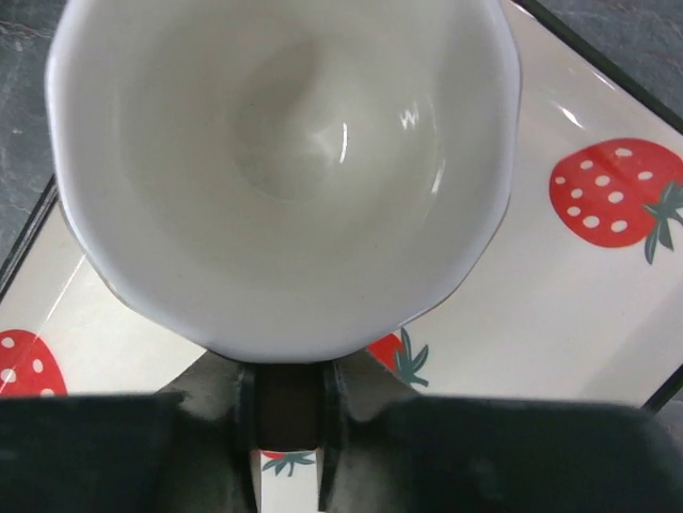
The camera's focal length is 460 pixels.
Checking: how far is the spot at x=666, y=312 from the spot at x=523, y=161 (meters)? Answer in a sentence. The distance of the spot at x=666, y=312 from the spot at x=523, y=161 is about 0.094 m.
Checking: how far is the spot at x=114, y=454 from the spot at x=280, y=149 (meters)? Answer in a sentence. The distance of the spot at x=114, y=454 from the spot at x=280, y=149 is about 0.101 m.
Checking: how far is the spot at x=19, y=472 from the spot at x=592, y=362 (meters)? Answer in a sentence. The distance of the spot at x=19, y=472 from the spot at x=592, y=362 is about 0.238 m.
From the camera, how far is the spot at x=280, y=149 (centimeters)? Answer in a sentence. The camera sees the spot at x=280, y=149 at a depth of 12.2 cm.
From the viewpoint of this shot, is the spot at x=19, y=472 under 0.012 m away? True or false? False.
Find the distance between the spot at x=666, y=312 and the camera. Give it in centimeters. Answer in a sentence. The camera sees the spot at x=666, y=312 at a depth of 21.6 cm.
